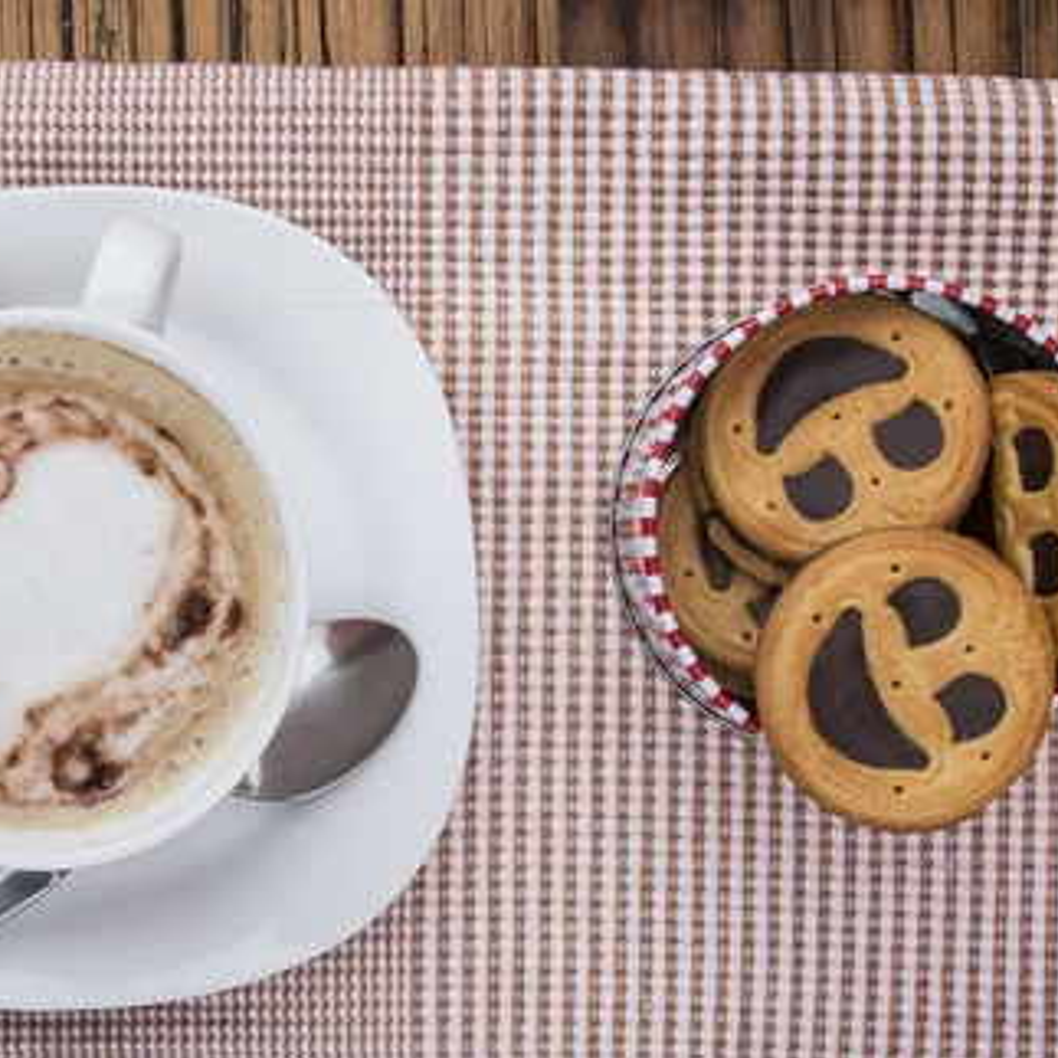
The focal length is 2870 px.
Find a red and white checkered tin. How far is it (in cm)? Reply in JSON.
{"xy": [666, 447], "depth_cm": 52.5}
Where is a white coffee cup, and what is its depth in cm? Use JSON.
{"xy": [139, 332], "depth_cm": 50.9}
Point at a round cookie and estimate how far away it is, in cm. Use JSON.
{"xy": [905, 679], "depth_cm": 51.6}
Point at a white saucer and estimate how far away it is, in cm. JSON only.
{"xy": [234, 856], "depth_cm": 55.2}
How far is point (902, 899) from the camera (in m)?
0.590
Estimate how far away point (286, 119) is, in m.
0.581
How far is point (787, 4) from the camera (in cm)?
60.7
